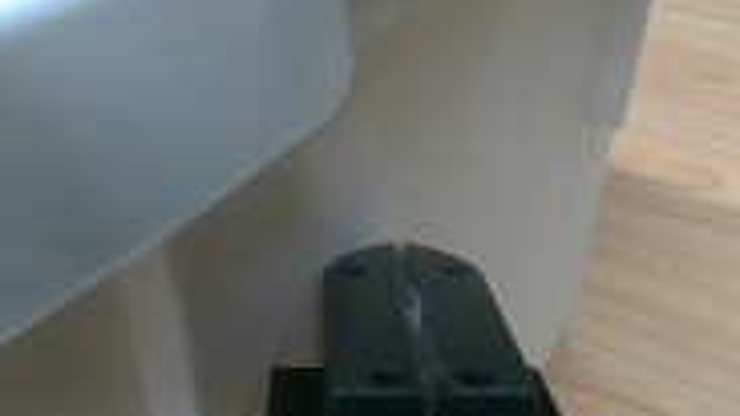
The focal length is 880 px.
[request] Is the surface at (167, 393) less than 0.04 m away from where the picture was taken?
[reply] No.
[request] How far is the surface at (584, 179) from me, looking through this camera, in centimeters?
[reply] The surface at (584, 179) sits about 18.7 cm away.
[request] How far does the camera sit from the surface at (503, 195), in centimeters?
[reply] Somewhere near 15.0 cm.
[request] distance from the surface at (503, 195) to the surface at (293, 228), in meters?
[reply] It's about 0.068 m.
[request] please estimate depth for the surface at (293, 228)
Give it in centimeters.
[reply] Somewhere near 8.8 cm.
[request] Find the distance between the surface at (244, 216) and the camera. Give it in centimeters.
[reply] Somewhere near 8.1 cm.
